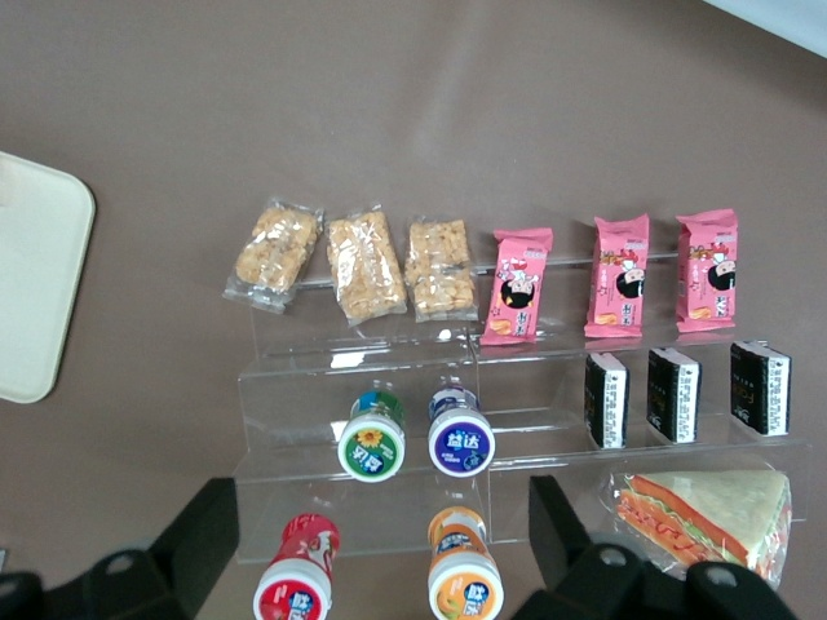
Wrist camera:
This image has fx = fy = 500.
Prompt: A horizontal scan of the image sees the red-topped near (295, 588) before the blue-topped bottle near (461, 441). At which edge, left or right, does the scan finish?
A: right
B: left
Response: A

Prompt: To stop the blue-topped bottle near (461, 441) from being pushed sideways into the red-topped near (295, 588), which side of the blue-topped bottle near (461, 441) should a stopper go on, right or left, as the camera sees it?
A: left
B: right
Response: A

